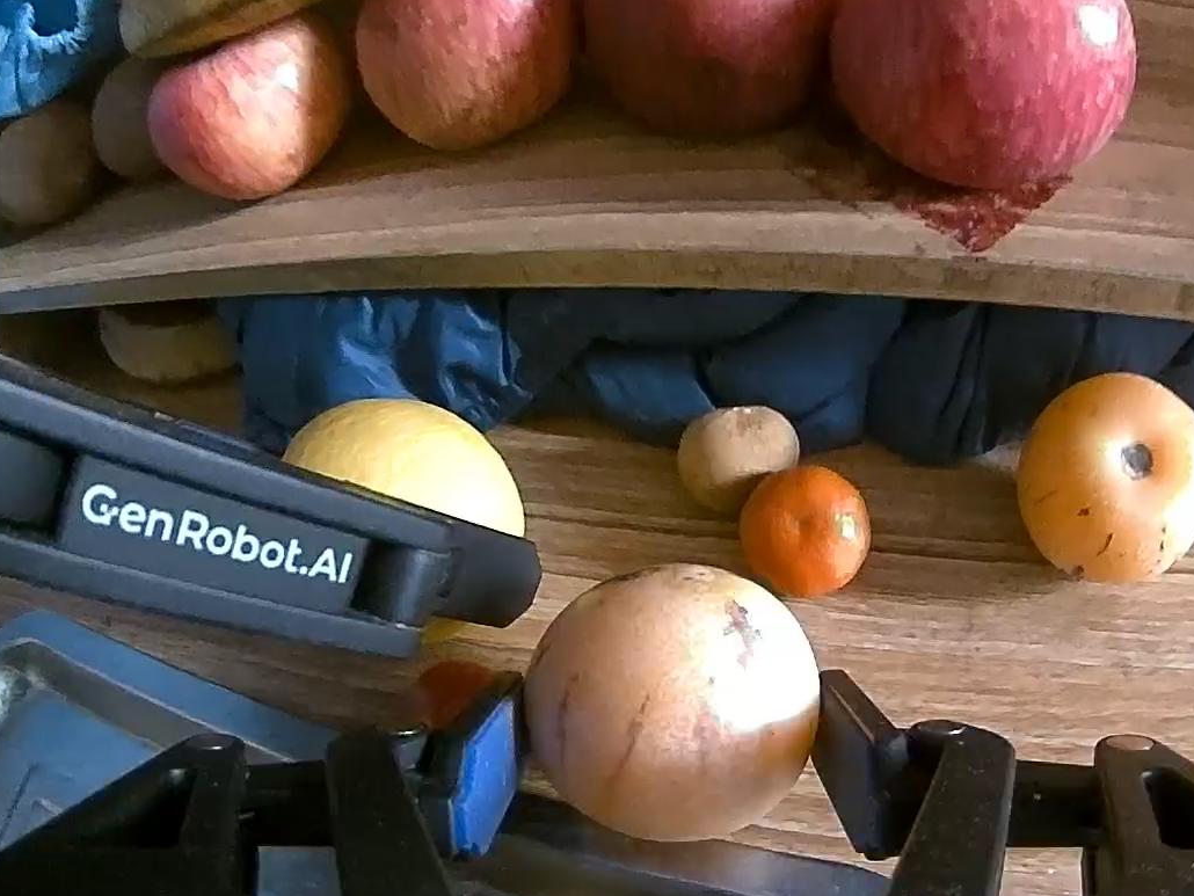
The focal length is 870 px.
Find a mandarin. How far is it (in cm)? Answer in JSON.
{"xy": [807, 531], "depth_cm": 18.8}
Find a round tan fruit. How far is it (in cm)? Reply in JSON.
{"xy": [675, 697], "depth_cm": 11.7}
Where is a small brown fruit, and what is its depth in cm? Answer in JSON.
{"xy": [735, 454], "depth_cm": 20.5}
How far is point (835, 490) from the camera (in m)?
0.191
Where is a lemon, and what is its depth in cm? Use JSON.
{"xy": [405, 458], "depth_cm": 17.4}
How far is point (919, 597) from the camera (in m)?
0.198
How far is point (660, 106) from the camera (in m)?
0.201
